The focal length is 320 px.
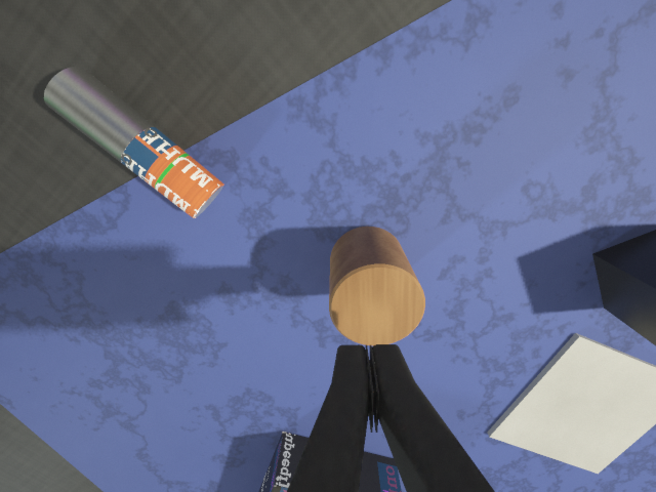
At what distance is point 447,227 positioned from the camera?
0.534 ft

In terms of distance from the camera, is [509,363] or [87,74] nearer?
[87,74]

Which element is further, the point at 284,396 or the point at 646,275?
the point at 284,396

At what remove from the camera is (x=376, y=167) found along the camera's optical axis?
15.2 cm

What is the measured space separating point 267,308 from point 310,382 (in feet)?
0.196

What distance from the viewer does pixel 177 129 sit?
0.148 m

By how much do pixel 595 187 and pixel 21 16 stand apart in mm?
261

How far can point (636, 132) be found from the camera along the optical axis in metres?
0.144

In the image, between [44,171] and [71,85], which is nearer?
[71,85]

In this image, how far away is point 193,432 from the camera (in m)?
0.223

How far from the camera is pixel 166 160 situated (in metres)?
0.134

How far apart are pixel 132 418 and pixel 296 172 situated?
0.202 m

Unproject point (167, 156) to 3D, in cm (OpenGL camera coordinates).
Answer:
(-6.6, 3.7, -13.4)

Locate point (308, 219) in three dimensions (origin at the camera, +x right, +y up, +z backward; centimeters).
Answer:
(-1.0, 1.3, -16.3)

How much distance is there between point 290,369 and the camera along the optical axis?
7.87 inches

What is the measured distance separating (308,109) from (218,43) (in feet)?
0.145

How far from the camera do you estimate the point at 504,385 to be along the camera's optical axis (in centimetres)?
20.2
